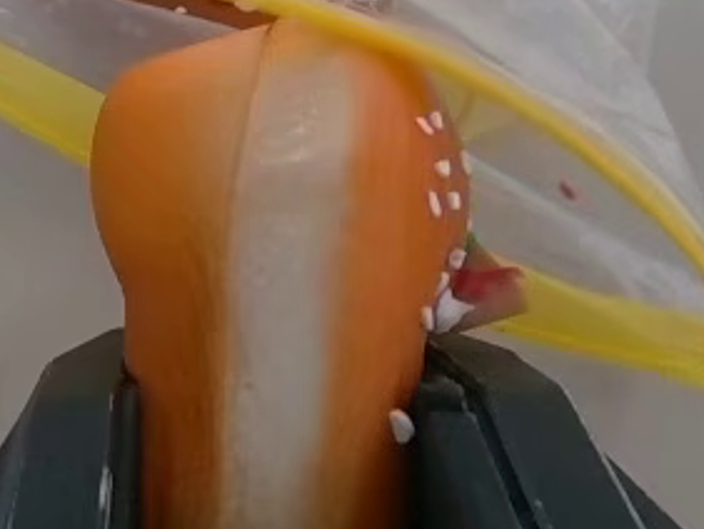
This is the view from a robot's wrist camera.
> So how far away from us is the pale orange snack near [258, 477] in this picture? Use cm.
6.9 cm
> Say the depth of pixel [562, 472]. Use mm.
69 mm
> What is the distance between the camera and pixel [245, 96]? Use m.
0.075 m
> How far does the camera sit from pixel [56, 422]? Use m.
0.069 m
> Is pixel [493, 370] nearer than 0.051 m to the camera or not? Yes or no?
no
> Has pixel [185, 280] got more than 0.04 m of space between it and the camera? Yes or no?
yes
